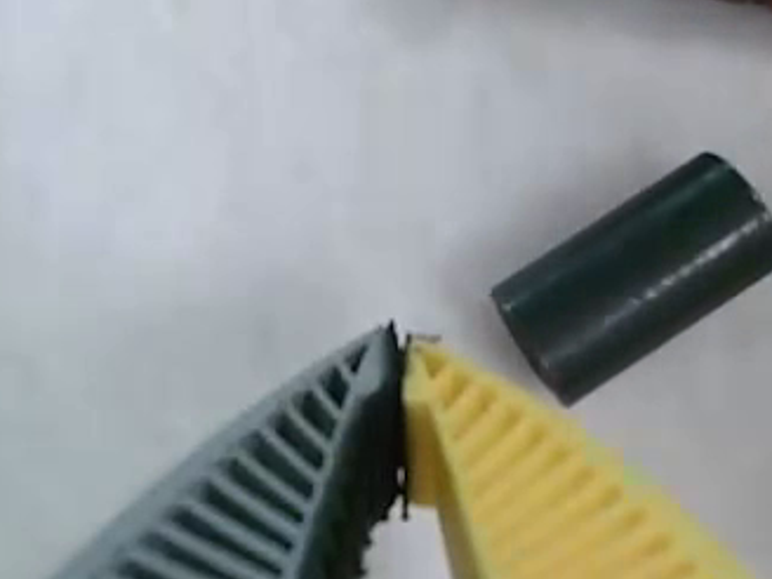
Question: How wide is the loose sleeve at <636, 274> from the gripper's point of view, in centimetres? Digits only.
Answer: 1.8

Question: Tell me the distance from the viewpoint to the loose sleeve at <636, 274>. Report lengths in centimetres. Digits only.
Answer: 13.5

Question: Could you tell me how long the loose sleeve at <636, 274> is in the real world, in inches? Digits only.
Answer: 1.4

